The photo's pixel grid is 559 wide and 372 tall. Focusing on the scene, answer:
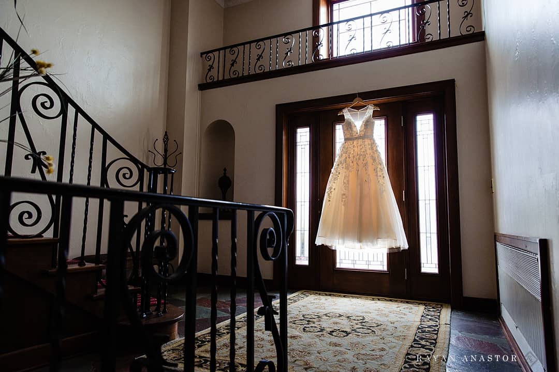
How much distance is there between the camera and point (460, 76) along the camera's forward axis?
3609 millimetres

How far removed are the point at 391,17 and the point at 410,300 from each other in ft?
12.0

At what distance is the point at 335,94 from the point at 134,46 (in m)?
2.46

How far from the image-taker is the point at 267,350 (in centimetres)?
220

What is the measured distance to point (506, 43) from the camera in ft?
7.68

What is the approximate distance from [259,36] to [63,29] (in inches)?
110

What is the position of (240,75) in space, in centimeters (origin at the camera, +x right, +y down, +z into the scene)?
(-57, -165, 546)

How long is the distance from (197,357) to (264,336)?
0.54 m

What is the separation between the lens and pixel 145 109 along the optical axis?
449 cm

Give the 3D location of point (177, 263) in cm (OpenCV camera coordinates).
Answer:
(-120, 92, 435)

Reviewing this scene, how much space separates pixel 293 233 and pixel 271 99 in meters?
1.66

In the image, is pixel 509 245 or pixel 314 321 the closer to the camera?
pixel 509 245

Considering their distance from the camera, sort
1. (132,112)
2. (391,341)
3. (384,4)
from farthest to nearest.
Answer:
(384,4), (132,112), (391,341)

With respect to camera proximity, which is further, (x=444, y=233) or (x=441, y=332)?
(x=444, y=233)

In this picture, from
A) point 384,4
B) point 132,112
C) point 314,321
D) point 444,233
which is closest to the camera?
point 314,321

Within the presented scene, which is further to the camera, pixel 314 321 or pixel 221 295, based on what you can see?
pixel 221 295

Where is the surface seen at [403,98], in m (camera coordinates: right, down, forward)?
(1.32, -0.93, 3.91)

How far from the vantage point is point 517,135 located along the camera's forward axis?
2070 mm

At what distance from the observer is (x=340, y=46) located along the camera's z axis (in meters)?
5.20

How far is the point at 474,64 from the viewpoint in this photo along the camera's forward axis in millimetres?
3561

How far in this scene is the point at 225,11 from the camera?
19.2ft

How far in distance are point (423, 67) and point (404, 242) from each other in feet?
5.90

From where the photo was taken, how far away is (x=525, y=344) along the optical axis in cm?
194
